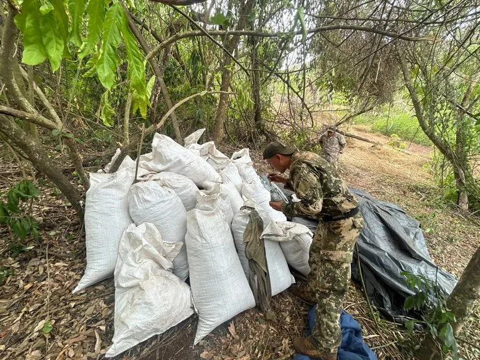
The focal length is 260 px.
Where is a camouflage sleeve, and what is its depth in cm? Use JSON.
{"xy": [304, 193], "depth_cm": 181.2}
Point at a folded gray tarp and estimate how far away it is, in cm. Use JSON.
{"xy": [390, 255], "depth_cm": 236.1}
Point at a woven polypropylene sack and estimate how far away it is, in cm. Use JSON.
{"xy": [215, 271], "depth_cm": 175.8}
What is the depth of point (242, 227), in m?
1.99
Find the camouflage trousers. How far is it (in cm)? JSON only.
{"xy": [330, 277], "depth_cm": 186.7}
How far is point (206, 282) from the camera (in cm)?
175.8
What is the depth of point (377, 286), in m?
2.27
